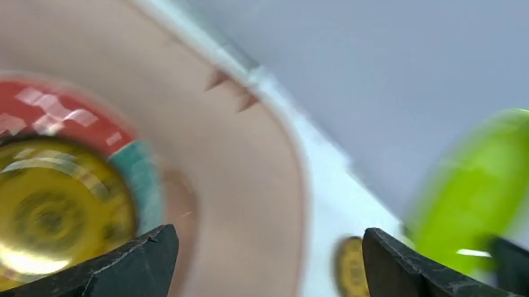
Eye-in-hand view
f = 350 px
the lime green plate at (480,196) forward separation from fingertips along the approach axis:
8.8 centimeters.
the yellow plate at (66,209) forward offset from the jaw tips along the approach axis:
10.4 centimeters.
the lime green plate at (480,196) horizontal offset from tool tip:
15.7 centimeters to the right.
